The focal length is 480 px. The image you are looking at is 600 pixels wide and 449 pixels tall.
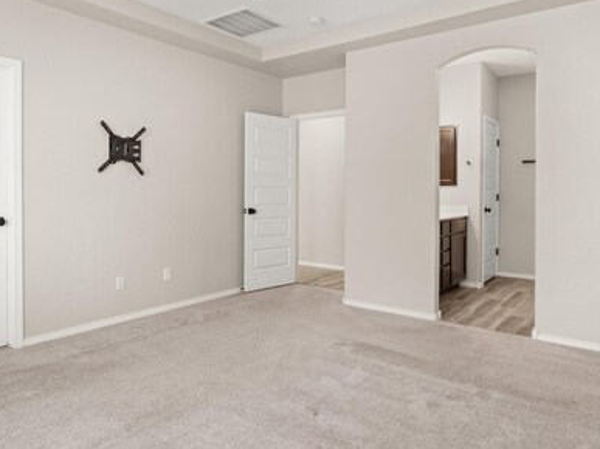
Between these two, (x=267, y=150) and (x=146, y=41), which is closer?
(x=146, y=41)

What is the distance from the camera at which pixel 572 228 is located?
388 cm

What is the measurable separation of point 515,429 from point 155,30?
399 cm

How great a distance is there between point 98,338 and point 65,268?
24.7 inches

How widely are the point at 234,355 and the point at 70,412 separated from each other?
1211 mm

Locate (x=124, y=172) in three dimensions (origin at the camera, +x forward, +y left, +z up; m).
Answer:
(4.24, 1.60, 0.48)

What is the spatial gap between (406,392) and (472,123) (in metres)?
4.09

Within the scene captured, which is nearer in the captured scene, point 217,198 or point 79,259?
point 79,259

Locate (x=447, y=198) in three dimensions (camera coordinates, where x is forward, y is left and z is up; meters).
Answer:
(6.42, -1.91, 0.35)

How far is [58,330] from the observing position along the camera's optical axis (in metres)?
3.82

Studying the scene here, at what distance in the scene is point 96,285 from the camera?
13.4 feet

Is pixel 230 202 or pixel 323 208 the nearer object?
pixel 230 202

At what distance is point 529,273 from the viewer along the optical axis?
670 cm

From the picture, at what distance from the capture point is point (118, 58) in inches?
161

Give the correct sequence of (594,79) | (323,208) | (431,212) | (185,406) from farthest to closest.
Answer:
(323,208)
(431,212)
(594,79)
(185,406)

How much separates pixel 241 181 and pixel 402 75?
2.13 meters

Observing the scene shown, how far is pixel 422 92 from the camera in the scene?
4.51 meters

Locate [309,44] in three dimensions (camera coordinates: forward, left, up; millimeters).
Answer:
(4822, -89, 1864)

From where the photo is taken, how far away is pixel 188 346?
3.69m

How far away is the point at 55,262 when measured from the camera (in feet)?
12.4

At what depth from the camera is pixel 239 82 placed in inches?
213

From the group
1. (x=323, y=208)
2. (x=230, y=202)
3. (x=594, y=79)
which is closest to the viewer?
(x=594, y=79)

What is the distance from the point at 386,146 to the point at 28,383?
3584 mm
